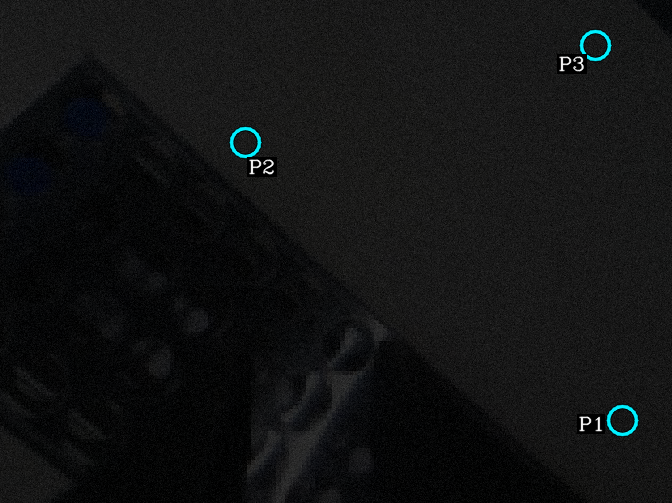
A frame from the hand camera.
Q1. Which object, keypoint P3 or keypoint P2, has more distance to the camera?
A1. keypoint P3

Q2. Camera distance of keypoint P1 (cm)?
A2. 38.6

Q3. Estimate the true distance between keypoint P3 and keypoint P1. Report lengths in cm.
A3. 22.1

